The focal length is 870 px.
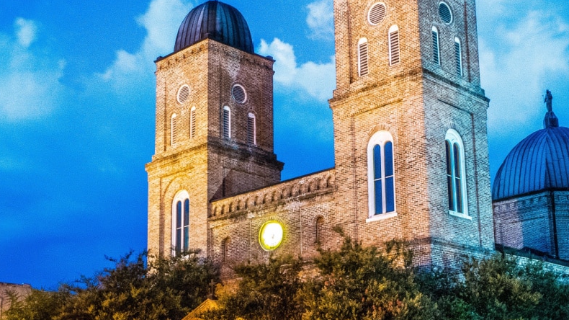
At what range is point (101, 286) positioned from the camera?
106ft

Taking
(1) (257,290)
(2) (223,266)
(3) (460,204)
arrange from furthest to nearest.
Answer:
1. (2) (223,266)
2. (3) (460,204)
3. (1) (257,290)

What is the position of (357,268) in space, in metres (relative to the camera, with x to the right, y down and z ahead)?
(2.14, 3.17, 25.32)

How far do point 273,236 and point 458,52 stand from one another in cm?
1190

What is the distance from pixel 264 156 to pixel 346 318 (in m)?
24.3

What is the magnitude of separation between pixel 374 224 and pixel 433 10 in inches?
387

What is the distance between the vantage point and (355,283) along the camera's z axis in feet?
81.4

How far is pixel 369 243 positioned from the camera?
3527cm

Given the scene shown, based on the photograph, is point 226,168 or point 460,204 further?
point 226,168

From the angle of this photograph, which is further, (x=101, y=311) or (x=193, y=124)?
(x=193, y=124)

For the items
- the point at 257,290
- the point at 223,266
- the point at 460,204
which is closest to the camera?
the point at 257,290

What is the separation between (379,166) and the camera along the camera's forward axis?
3681 centimetres

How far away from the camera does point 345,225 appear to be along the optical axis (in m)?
36.7

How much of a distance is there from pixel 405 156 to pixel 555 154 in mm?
22438

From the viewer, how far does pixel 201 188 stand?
4505 centimetres

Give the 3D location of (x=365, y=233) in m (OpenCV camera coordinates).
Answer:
(3.34, 3.00, 35.68)

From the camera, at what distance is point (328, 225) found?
126ft

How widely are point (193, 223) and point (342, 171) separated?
1074 cm

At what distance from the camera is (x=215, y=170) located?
45416 millimetres

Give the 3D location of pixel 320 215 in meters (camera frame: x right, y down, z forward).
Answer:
(1.64, 2.50, 38.99)

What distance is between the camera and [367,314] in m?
24.4

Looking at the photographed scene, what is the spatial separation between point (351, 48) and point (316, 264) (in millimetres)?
15511

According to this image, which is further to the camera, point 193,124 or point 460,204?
point 193,124
